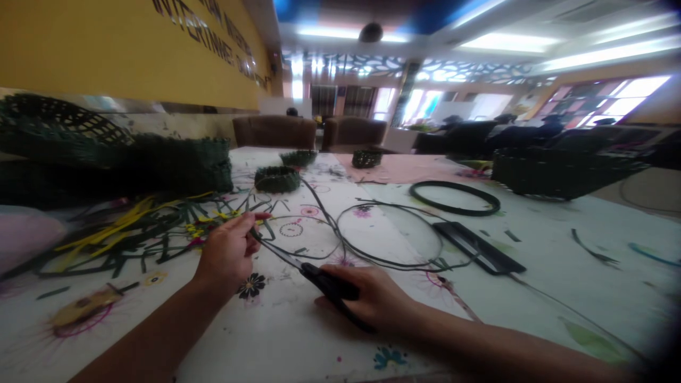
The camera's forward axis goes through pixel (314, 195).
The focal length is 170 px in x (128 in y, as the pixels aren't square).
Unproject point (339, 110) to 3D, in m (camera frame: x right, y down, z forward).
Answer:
(0.706, -3.173, 4.687)

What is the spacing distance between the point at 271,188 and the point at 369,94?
20.816ft

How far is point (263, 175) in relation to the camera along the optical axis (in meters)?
0.545

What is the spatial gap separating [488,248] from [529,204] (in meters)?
0.453

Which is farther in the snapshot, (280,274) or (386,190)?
(386,190)

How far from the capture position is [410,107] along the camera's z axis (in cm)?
571.5

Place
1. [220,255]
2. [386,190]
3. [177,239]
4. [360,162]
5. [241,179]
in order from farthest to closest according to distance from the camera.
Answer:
[360,162], [241,179], [386,190], [177,239], [220,255]

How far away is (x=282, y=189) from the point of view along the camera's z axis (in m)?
0.582

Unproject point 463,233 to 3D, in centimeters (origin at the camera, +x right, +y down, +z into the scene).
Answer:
(38.0, 13.0, 42.1)

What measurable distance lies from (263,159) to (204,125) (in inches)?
28.09

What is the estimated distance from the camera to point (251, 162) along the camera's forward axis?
900 millimetres

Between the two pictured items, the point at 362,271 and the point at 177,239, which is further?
the point at 177,239

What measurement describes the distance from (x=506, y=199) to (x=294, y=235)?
803 mm

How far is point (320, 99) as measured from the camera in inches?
184.41

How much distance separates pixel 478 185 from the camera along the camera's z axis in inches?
28.65

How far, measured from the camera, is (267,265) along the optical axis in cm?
31.3

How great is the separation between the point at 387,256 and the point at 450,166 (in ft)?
3.276

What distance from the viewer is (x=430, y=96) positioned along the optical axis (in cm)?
538.6

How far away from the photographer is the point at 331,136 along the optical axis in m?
1.634

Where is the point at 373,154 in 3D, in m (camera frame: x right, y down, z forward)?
(0.305, -0.280, 0.866)

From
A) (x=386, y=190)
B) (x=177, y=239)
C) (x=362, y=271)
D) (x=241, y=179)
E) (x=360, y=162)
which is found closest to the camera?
(x=362, y=271)

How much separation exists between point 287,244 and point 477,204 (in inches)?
26.10
